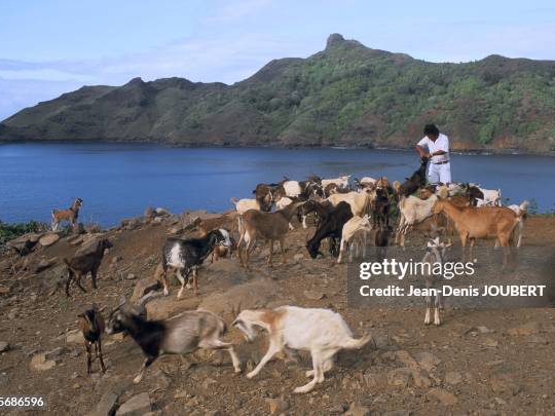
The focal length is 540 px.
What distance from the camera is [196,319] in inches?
254

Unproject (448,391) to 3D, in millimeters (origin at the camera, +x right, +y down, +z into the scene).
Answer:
(1781, 1914, 5571)

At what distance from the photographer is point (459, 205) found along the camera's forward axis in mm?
10012

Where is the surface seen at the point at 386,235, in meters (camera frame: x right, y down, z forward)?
(2.15, 0.54, 10.52)

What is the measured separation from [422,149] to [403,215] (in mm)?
2201

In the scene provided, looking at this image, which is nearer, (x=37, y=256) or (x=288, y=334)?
(x=288, y=334)

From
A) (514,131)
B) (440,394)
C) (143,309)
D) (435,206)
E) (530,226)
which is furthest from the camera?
(514,131)

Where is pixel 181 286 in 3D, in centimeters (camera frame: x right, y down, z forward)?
(-167, 136, 941)

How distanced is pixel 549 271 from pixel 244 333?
5953mm

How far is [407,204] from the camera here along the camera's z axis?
437 inches

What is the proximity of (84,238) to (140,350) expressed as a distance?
10495mm

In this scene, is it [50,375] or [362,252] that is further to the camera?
[362,252]

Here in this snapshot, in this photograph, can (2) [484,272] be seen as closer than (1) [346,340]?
No

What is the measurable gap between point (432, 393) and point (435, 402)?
4.8 inches

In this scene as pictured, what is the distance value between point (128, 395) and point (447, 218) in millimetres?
7309

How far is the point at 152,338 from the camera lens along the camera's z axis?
6.42m

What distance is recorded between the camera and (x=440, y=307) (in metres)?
7.91

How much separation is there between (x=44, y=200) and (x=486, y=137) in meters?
51.6

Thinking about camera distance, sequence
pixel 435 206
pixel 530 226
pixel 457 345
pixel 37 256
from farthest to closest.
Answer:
pixel 37 256, pixel 530 226, pixel 435 206, pixel 457 345

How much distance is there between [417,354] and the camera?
6382 mm

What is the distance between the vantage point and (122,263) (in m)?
14.2

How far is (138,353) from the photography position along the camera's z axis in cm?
749

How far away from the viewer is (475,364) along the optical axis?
6.16m
